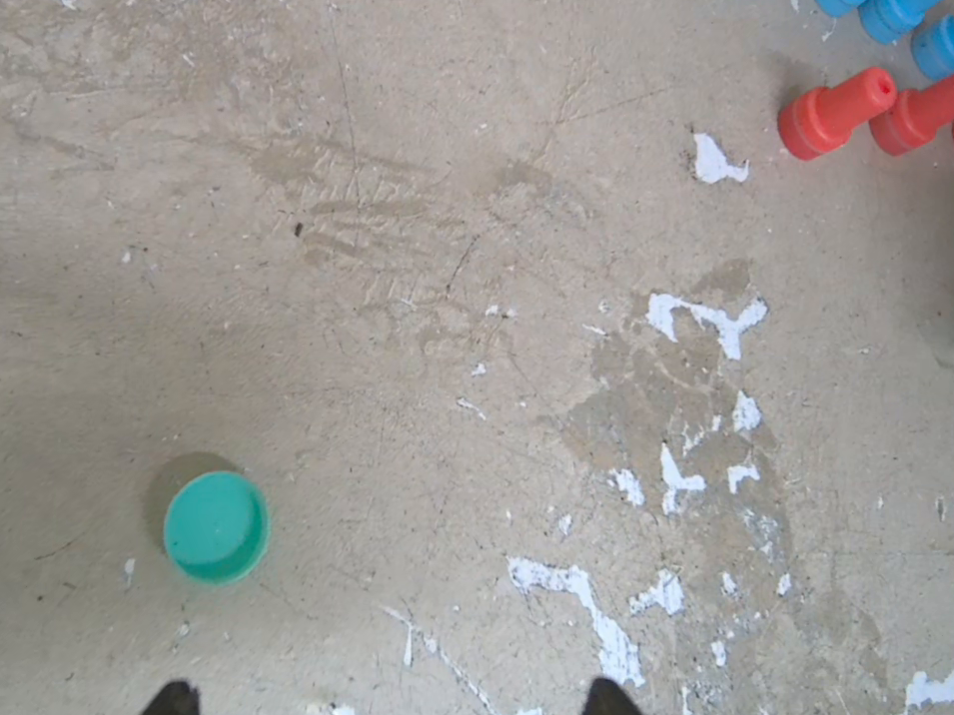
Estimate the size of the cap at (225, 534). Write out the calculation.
True size ≈ 2.7 cm
Edge pixels: (180, 490), (256, 565)
Size in pixels = √((256 − 180)² + (565 − 490)²) = 107 px
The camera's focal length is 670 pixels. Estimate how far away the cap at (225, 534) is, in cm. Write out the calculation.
Depth = focal length × true size / size in pixels = 670 × 2.7 / 107 = 16.9 cm
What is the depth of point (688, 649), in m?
0.225
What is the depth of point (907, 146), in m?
0.320
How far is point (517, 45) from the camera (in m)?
0.253
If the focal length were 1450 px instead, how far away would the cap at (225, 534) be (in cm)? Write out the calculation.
Depth = focal length × true size / size in pixels = 1450 × 2.7 / 107 = 36.6 cm
